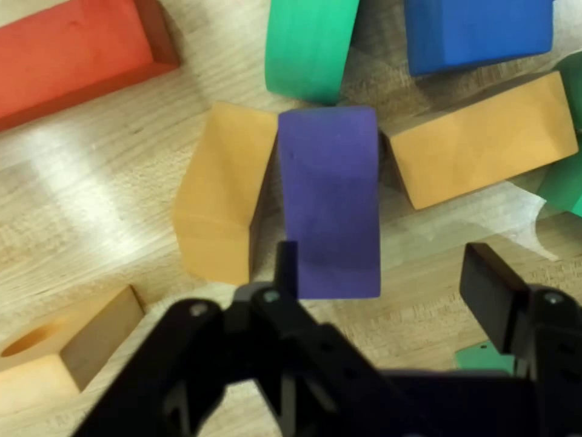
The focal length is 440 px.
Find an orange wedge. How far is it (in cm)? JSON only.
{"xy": [224, 201], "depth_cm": 21.5}
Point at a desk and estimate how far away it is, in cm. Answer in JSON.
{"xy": [96, 237], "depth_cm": 26.8}
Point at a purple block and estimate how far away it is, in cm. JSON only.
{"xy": [332, 203], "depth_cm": 18.5}
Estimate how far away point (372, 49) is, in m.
0.233
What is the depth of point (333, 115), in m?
0.178
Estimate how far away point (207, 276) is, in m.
0.255
